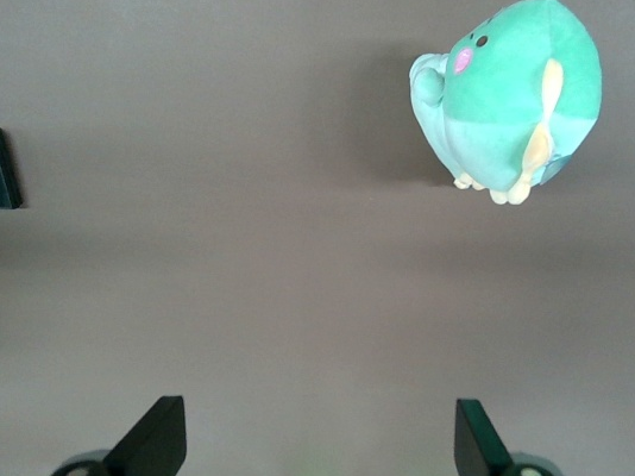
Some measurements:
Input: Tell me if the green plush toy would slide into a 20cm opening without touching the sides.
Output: yep
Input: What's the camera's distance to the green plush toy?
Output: 28.9cm
